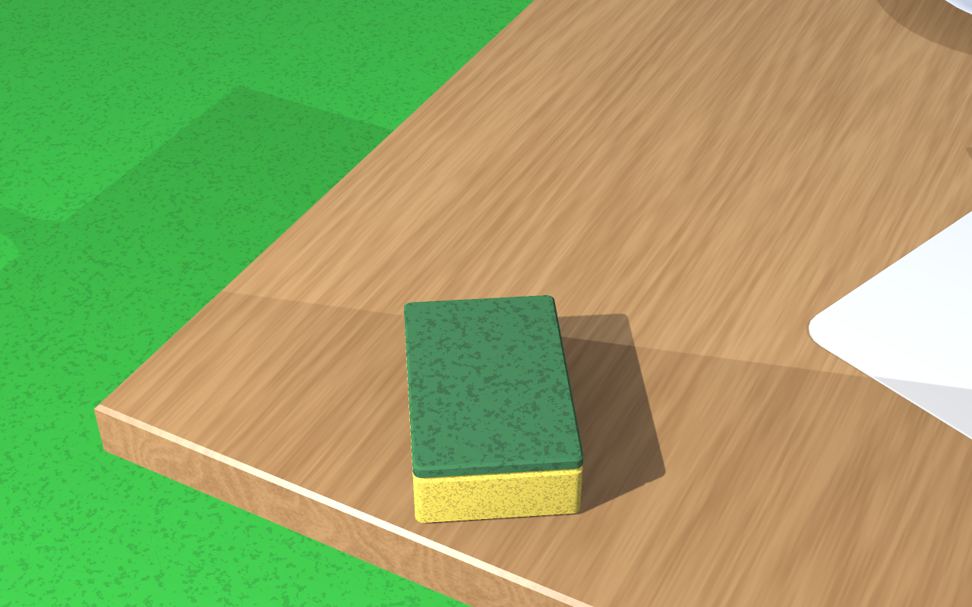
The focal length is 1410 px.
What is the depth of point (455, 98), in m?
0.791
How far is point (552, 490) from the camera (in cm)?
53.8
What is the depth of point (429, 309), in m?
0.596
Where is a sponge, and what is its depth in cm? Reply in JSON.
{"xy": [490, 410], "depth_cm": 54.8}
